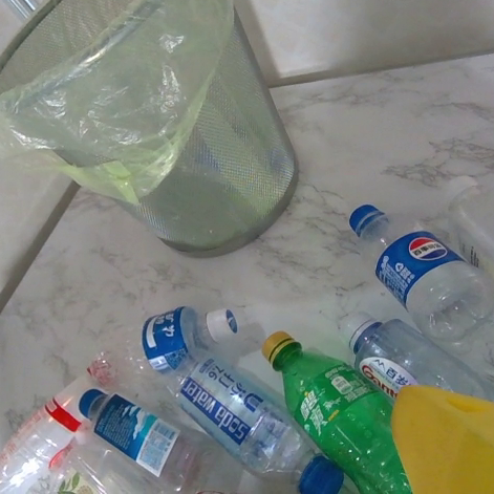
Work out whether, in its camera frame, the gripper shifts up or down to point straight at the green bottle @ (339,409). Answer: down
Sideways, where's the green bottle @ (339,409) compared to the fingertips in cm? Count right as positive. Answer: +10.2
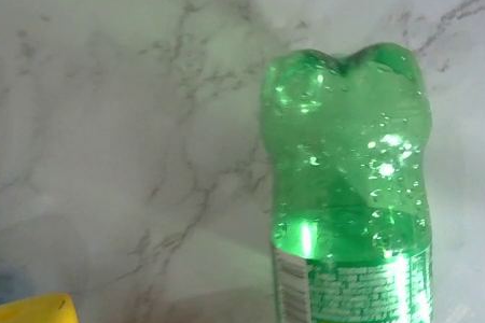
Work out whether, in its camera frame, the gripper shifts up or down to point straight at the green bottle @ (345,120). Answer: up
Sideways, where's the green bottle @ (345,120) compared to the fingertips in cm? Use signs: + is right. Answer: +1.9
